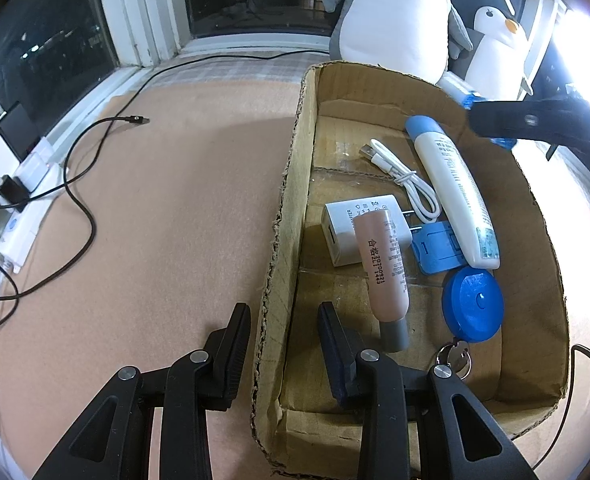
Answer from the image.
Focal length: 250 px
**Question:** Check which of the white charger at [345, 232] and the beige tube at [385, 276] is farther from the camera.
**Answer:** white charger

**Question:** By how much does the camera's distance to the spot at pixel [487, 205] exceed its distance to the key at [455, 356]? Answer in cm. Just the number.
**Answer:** 5.2

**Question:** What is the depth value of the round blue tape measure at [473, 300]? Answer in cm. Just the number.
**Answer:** 11.8

